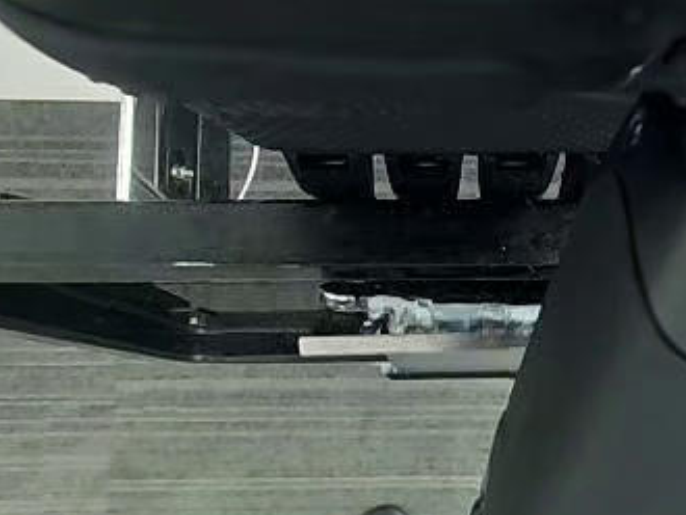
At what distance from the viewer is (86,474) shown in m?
0.72

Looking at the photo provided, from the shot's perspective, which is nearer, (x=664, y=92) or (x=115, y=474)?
(x=664, y=92)

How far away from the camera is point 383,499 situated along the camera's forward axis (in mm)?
663

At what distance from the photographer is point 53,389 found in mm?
739

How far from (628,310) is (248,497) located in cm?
68.9

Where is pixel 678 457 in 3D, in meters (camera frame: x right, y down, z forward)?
(0.034, 0.021, 0.059)

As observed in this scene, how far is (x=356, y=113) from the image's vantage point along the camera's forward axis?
77 mm

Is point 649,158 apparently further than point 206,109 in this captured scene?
No

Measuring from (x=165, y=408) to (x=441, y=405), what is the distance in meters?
0.29

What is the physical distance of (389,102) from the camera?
0.07 metres

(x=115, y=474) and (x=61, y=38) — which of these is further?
(x=115, y=474)

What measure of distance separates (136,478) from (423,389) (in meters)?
0.31

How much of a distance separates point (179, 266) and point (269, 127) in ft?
0.17

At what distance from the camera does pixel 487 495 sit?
0.09m

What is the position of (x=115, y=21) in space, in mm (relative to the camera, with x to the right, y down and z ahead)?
(-19, -20, 61)

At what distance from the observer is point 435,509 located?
652 millimetres

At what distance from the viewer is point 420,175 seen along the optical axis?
122mm
